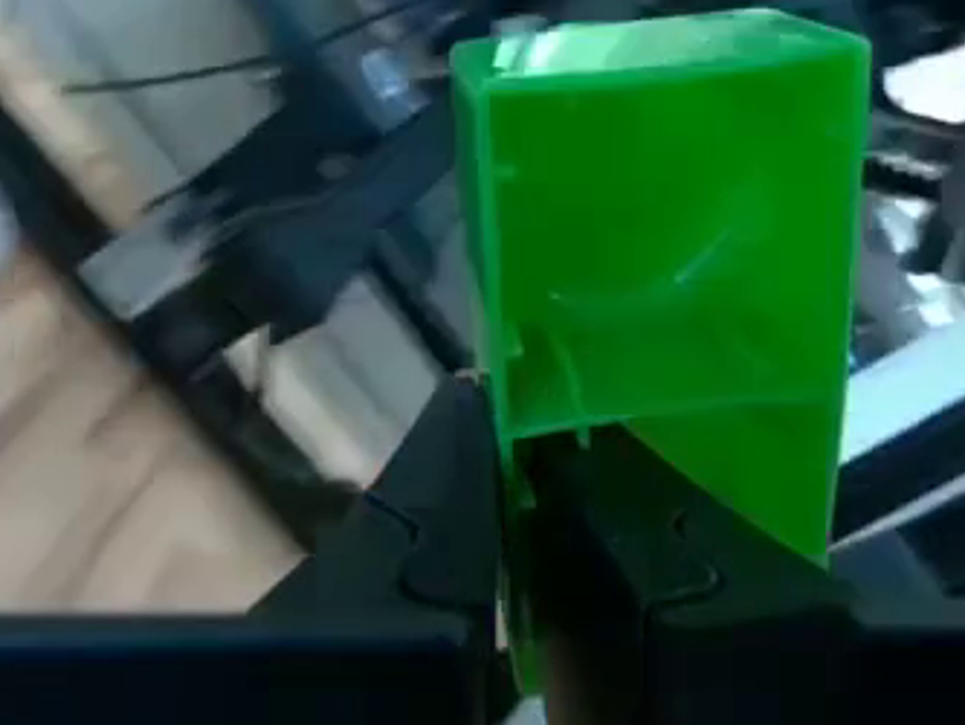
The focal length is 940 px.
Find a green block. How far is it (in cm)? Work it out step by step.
Pixel: (662, 134)
Opposite edges: (473, 263), (851, 291)
Apparent size = sqrt((851 - 473)**2 + (291 - 263)**2) = 379 px
Real size ~ 3.5 cm
Distance from the camera = focal length * real size / apparent size = 940 * 3.5 / 379 = 8.7 cm
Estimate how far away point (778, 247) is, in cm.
8.5
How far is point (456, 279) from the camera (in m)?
1.15
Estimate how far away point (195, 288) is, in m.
0.65
